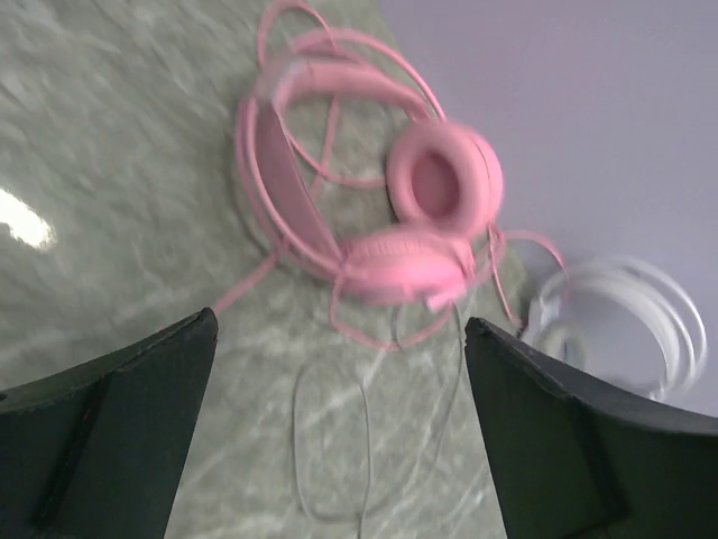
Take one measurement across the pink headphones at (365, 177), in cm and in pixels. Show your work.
Actual span ≈ 20.4 cm
Opposite edges: (261, 73), (471, 283)
Apparent span = sqrt((471 - 261)^2 + (283 - 73)^2) = 297 px
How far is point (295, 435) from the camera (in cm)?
35.7
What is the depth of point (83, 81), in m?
0.249
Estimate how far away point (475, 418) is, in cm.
52.4
